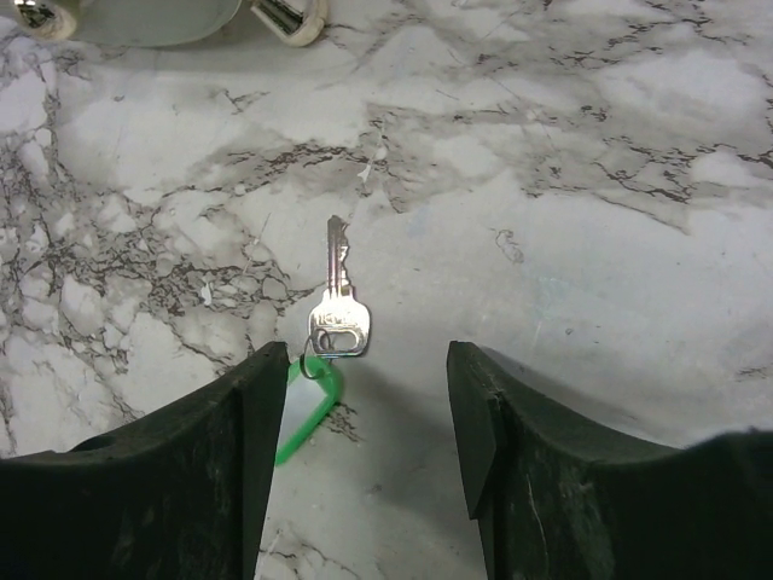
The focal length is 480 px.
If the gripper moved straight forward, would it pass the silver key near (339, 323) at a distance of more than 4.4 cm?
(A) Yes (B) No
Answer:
B
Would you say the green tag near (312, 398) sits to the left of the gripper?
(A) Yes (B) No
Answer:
A
